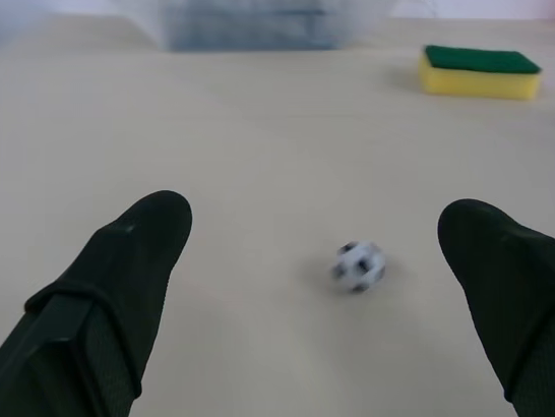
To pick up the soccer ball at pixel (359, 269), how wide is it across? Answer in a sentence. The real-world width of the soccer ball at pixel (359, 269) is close to 0.021 m.
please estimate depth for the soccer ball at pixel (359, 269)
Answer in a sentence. From the viewpoint of this photo, the soccer ball at pixel (359, 269) is 0.169 m away.
